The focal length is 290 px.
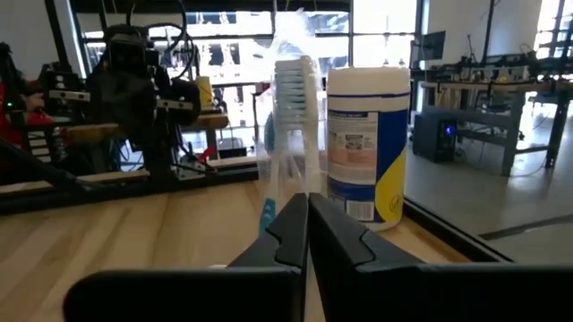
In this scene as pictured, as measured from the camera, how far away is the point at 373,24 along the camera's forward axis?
14.430 ft

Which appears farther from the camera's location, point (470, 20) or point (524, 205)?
point (470, 20)

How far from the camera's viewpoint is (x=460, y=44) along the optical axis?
3.590 metres

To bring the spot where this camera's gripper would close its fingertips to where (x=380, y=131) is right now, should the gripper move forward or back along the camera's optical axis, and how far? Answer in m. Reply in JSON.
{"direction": "forward", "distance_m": 0.241}

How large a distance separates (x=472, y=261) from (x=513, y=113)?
3.153 meters

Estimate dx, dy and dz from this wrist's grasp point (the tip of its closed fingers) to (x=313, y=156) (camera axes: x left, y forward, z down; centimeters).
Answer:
(0.0, 0.1, -1.9)

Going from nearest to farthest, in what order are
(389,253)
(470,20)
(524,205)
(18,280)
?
(389,253), (18,280), (524,205), (470,20)

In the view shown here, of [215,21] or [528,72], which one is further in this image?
[215,21]

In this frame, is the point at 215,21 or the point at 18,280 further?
the point at 215,21

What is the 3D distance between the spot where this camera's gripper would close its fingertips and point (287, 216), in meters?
0.028

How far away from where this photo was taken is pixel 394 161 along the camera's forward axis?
36.9 cm

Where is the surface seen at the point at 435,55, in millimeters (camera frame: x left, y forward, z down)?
(-1910, 3674, -1297)

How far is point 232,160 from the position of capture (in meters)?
0.686

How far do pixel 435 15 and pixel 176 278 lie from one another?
4.659 meters

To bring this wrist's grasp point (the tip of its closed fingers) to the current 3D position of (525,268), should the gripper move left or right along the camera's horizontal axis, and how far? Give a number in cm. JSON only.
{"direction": "right", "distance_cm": 1.9}

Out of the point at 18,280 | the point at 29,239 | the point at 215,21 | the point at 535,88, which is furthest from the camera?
the point at 215,21

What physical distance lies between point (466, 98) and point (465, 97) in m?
0.027

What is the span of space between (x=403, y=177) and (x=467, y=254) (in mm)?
116

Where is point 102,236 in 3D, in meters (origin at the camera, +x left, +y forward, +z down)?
(0.265, 0.418, 0.114)

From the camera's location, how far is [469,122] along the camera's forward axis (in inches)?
121.06

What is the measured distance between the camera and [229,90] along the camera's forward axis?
4.399 meters

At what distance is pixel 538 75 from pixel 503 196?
1.483 meters

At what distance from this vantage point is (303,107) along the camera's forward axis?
111mm

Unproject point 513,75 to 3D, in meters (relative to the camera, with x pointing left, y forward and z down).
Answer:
(-2.317, 2.922, -0.835)

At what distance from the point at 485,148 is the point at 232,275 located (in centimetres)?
365.4

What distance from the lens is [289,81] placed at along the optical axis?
112 mm

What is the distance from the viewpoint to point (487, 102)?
2993 mm
